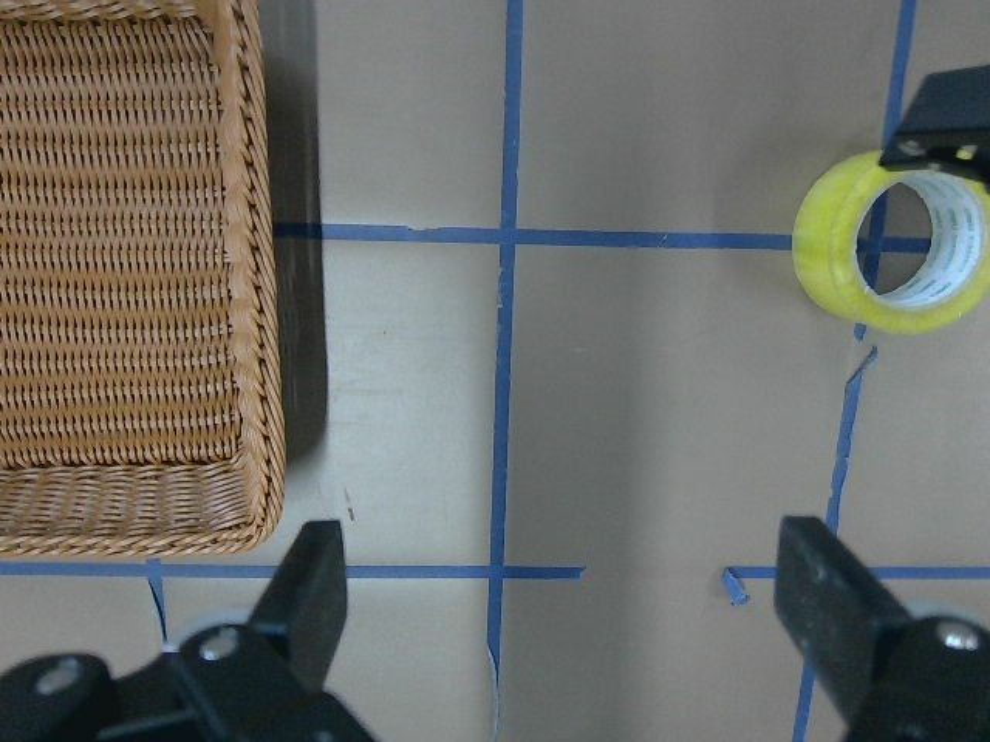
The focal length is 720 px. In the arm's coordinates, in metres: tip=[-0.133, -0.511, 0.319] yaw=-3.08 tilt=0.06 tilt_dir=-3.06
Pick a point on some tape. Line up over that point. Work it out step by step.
Tape: at (950, 285)
Where the gripper would land: (506, 329)
Gap right in the picture ≈ 0.266 m
Gap up in the picture ≈ 0.028 m
Picture right, in the arm's axes = (cos(yaw), sin(yaw)) = (cos(-3.08), sin(-3.08)) = (-0.998, -0.062)
Picture up, in the arm's axes = (-sin(yaw), cos(yaw)) = (0.062, -0.998)
Move = gap right × picture right + gap up × picture up = 0.266 × (-0.998, -0.062) + 0.028 × (0.062, -0.998) = (-0.264, -0.044) m
Target = tip + move = (-0.133, -0.511) + (-0.264, -0.044) = (-0.397, -0.555) m
Length of the move = √((-0.264)² + (-0.044)²) = 0.268 m
Already lined up (within 0.02 m)? 0.268 ≥ 0.02, so no
